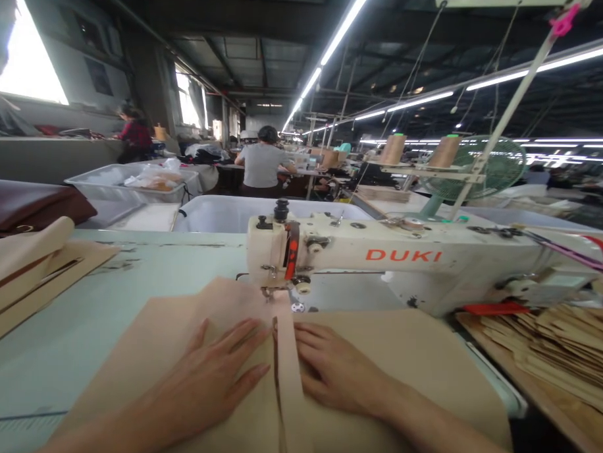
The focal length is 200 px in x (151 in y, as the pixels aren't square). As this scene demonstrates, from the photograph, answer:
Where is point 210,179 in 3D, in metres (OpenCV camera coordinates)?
(-0.797, -0.553, 1.753)

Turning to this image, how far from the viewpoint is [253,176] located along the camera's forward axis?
68.60 inches

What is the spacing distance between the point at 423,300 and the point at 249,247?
0.346 m

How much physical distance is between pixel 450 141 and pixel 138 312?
83.2 centimetres

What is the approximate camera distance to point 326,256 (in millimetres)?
260

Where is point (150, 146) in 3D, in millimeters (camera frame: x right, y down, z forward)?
(-2503, -1753, 3273)

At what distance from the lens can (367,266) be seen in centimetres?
27.8

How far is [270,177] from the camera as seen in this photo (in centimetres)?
177.2

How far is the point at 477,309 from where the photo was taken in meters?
0.336

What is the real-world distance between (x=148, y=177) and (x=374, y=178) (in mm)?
1535

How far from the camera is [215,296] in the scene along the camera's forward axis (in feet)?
1.190

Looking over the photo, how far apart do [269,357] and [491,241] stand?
37.3 centimetres

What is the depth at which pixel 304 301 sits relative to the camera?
382 millimetres

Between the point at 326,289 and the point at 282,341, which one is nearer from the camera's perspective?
the point at 282,341

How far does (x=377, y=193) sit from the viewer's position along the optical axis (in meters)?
1.410

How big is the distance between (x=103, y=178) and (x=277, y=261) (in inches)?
77.78

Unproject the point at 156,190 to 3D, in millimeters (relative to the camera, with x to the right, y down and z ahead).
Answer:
(-892, -293, 1215)

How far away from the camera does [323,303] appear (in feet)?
1.257

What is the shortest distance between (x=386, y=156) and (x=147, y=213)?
34.78 inches
